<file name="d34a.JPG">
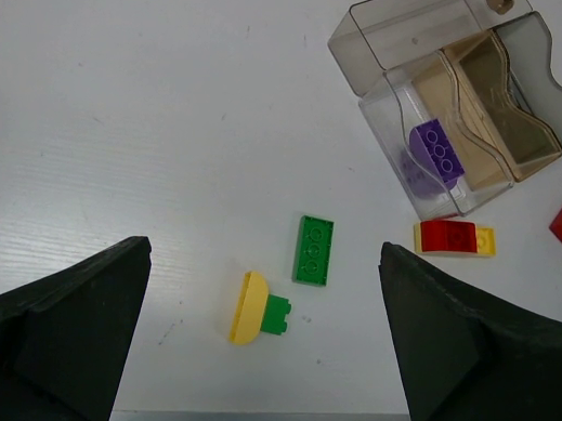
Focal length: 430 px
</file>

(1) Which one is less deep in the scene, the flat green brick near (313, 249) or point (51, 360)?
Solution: point (51, 360)
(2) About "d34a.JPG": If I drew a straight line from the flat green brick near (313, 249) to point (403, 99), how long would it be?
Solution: around 21 cm
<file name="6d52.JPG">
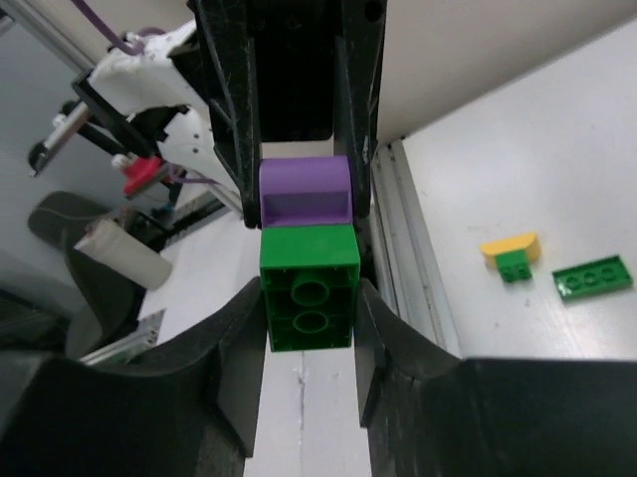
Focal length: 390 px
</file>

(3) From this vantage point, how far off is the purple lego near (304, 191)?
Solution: around 13 cm
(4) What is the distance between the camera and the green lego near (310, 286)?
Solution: around 13 cm
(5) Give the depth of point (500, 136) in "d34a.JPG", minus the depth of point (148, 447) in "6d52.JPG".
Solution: 46 cm
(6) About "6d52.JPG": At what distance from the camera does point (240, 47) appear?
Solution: around 14 cm
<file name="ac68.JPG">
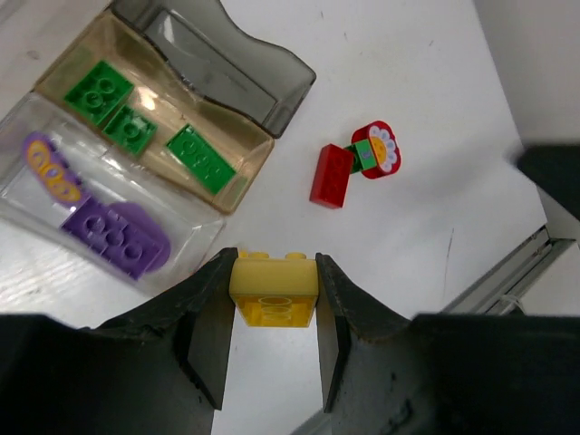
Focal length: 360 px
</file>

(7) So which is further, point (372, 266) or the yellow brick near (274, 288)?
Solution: point (372, 266)
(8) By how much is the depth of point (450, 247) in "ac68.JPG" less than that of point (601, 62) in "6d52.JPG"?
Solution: 8 cm
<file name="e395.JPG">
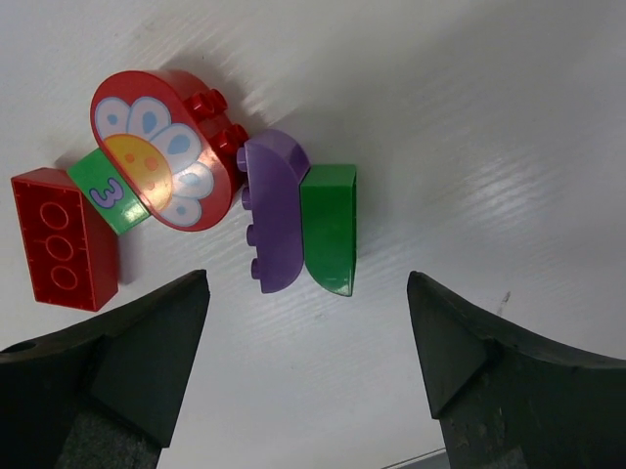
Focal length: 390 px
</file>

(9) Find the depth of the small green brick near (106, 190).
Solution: around 15 cm
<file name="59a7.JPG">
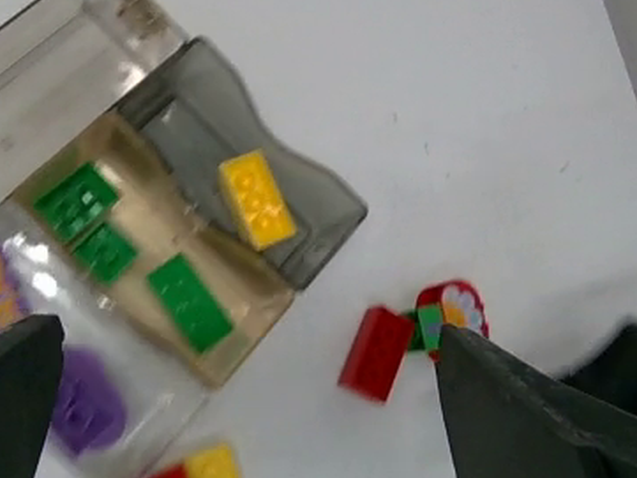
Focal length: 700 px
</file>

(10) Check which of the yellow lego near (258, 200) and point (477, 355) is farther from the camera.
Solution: the yellow lego near (258, 200)
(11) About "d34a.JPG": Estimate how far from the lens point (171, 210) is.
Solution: around 39 cm
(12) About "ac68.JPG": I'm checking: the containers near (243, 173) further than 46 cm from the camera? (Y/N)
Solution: N
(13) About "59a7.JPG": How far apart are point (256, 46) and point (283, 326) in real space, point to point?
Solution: around 22 cm
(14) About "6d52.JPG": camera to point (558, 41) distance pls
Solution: around 66 cm
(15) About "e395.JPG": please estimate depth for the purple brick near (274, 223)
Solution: around 15 cm
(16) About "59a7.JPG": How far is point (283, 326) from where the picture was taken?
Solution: around 49 cm
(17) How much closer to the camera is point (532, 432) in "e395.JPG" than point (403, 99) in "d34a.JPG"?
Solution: 42 cm
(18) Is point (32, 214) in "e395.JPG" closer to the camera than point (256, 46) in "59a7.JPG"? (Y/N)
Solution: Y
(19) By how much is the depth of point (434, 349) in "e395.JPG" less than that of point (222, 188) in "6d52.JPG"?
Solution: 70 cm
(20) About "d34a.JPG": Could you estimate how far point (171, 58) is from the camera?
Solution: around 42 cm
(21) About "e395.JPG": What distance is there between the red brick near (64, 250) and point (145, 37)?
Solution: around 10 cm
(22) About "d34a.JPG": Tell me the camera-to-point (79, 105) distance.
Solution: around 38 cm
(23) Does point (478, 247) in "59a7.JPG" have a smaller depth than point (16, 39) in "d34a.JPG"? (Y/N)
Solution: N
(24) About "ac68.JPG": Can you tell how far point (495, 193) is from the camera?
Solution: around 53 cm
